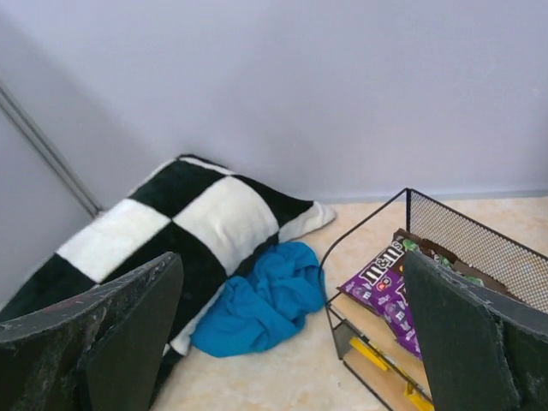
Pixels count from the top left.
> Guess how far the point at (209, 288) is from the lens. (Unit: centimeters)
64.1 cm
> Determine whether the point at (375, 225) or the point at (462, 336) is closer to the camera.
The point at (462, 336)
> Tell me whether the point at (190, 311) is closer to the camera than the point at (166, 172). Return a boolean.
True
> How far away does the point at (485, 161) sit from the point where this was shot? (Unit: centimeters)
71.9 cm
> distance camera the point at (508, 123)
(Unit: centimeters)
65.5 cm
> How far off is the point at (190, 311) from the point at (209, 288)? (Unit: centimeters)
4.7 cm
